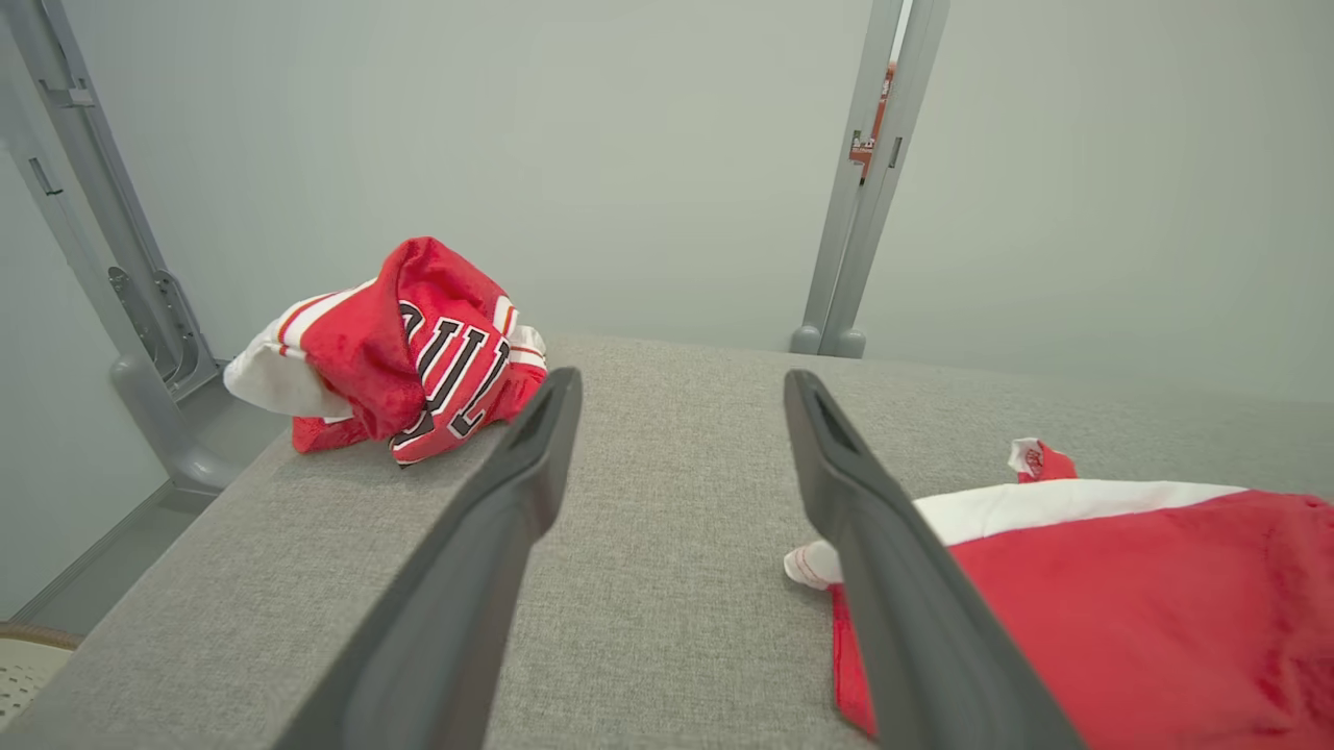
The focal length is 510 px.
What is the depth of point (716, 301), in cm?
72.3
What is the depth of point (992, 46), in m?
0.534
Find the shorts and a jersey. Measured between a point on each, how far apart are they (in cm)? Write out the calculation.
Shorts: pixel (1125, 583), depth: about 20.0 cm
Jersey: pixel (406, 349), depth: about 26.7 cm
Gap across the image: about 34.1 cm
Depth gap = 26.7 - 20.0 = 6.7 cm
Distance = sqrt(gap across the image^2 + depth gap^2) = sqrt(34.1^2 + 6.7^2) = 34.8 cm
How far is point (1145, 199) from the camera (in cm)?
59.8
